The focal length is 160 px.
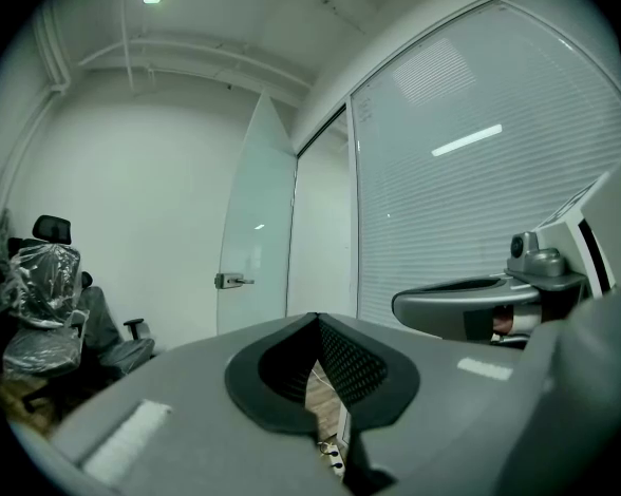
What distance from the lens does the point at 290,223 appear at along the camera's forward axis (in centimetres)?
152.6

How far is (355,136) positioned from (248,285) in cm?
104.3

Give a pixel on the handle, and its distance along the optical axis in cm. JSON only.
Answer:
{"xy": [230, 282], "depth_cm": 69.8}

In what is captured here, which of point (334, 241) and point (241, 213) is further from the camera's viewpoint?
point (334, 241)

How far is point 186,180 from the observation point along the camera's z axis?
1.24m

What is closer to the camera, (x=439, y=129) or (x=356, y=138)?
(x=439, y=129)

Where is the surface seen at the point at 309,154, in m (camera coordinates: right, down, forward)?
(-0.009, -0.893, 1.380)

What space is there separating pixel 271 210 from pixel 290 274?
0.62 meters

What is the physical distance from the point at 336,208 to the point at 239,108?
6.228 ft

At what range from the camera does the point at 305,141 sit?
4.425 ft

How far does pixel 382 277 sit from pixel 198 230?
1542 mm

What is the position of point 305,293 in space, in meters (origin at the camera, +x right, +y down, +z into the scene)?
(-0.037, 0.354, 1.204)

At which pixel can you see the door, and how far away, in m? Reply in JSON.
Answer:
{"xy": [257, 226], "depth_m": 0.928}

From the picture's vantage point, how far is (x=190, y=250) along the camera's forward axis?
127.3 cm

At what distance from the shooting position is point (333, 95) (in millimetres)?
1008

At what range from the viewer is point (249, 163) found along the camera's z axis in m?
0.79

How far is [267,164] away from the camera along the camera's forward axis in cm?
98.5

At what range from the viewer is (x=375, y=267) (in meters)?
0.64

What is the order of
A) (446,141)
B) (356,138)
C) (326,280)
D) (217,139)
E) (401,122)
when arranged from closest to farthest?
(446,141), (401,122), (356,138), (326,280), (217,139)
